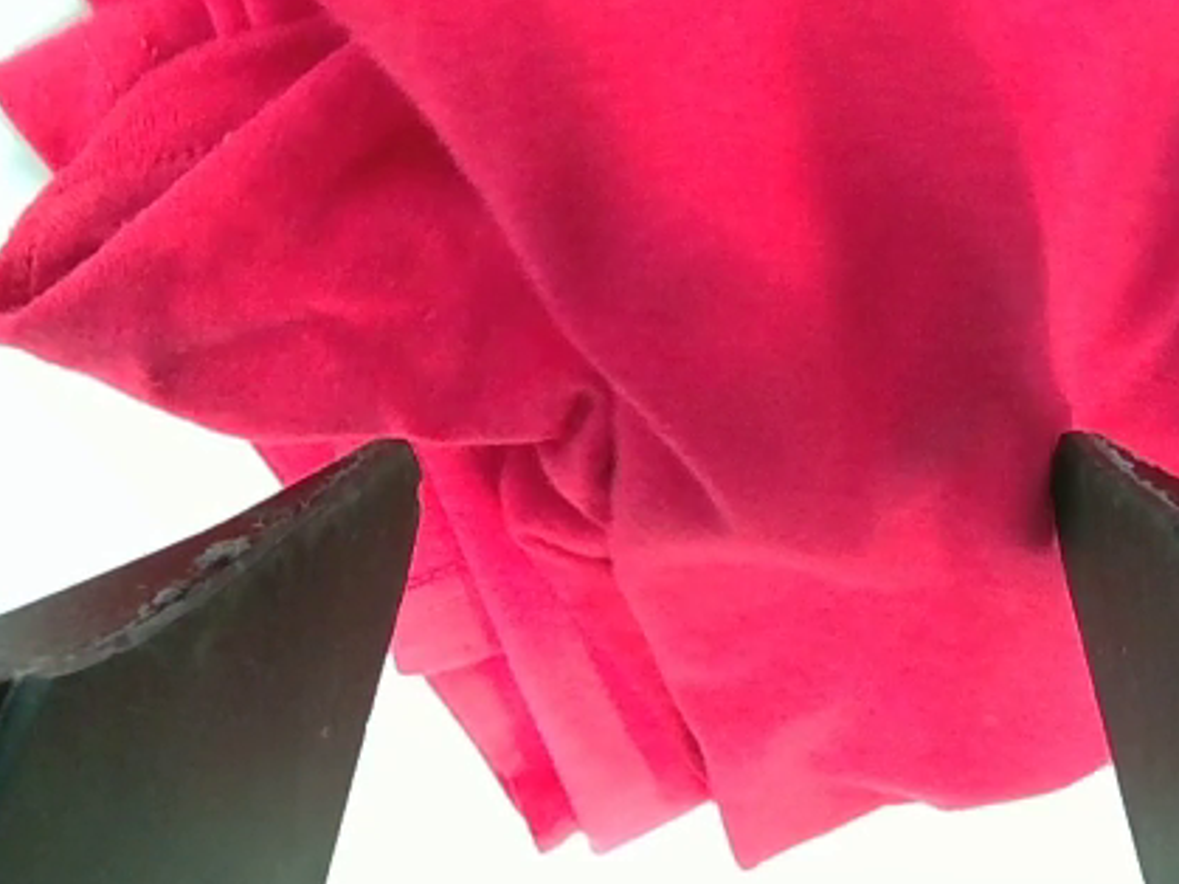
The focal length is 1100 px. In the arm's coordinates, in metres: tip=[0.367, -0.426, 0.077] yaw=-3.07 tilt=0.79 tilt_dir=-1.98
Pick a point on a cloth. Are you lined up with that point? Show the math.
Cloth: pixel (724, 94)
Where the gripper would land if lowered vertically: (723, 459)
Gap right in the picture ≈ -0.008 m
Gap up in the picture ≈ 0.049 m
Picture right, in the arm's axes = (cos(yaw), sin(yaw)) = (cos(-3.07), sin(-3.07)) = (-0.997, -0.072)
Picture up, in the arm's axes = (-sin(yaw), cos(yaw)) = (0.072, -0.997)
Move = gap right · picture right + gap up · picture up = -0.008 · (-0.997, -0.072) + 0.049 · (0.072, -0.997) = (0.012, -0.048) m
Target = tip + move = (0.367, -0.426) + (0.012, -0.048) = (0.379, -0.474) m
Length of the move = √(0.012² + (-0.048)²) = 0.049 m
Lined up (within 0.02 m)? 0.049 ≥ 0.02, so no
